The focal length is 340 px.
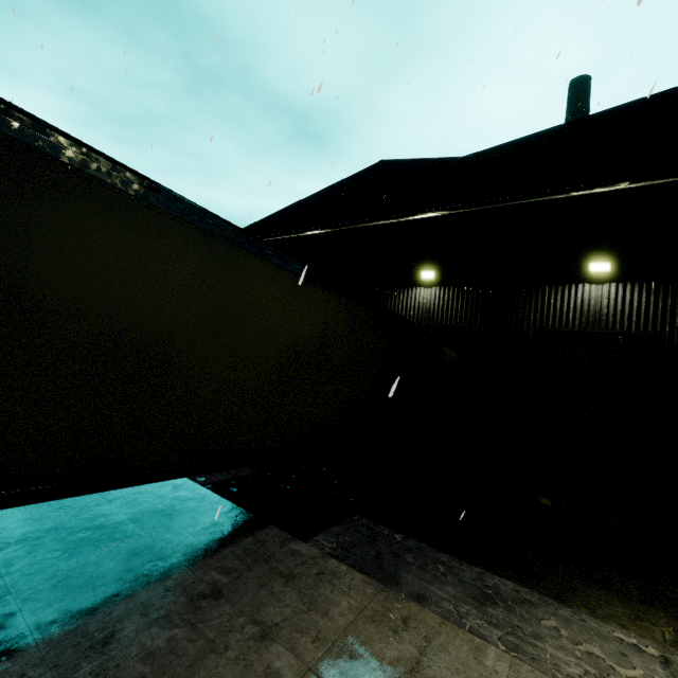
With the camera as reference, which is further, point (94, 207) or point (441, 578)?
point (441, 578)

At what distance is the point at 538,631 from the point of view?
4.03 m

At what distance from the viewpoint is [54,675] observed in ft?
7.95

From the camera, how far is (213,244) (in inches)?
147

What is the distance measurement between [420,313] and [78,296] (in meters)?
11.2

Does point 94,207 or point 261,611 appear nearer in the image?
point 94,207

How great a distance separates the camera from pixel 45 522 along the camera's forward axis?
4215 mm

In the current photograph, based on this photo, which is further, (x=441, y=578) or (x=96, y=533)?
(x=441, y=578)

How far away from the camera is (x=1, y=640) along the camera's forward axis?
2.64 m

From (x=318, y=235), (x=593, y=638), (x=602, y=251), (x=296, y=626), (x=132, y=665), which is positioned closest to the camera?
(x=132, y=665)

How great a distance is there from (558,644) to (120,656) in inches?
177

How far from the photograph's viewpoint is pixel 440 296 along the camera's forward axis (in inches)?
484

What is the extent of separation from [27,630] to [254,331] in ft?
10.7

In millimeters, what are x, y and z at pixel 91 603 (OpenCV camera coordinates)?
(-2243, 2397, 3074)

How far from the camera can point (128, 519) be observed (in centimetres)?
446

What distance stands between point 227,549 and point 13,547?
89.4 inches

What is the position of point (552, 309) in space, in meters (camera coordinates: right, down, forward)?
(6.46, -0.88, 10.27)

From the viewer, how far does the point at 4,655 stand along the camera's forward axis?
2529 millimetres

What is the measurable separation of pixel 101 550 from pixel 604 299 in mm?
12195

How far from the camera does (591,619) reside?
4.40 m

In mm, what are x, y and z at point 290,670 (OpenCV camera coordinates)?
(-375, 2573, 2635)

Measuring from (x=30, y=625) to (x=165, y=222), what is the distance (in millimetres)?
3631

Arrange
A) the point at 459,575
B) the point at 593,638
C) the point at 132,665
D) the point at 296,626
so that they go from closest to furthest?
the point at 132,665
the point at 296,626
the point at 593,638
the point at 459,575
